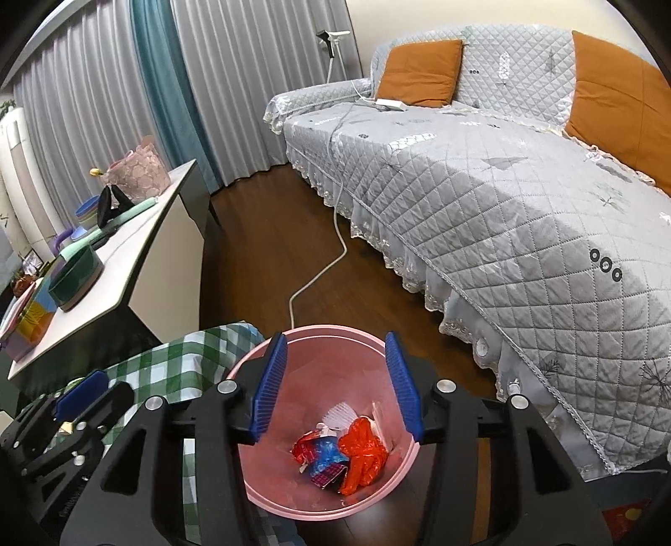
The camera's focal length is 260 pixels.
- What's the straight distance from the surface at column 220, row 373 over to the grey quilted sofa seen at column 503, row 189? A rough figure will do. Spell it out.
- forty-seven centimetres
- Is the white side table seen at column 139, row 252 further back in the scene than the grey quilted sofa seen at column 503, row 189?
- yes
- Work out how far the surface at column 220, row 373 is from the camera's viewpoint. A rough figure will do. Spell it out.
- thirty-three centimetres
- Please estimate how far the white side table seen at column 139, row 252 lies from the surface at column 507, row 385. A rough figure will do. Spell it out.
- seventy-one centimetres
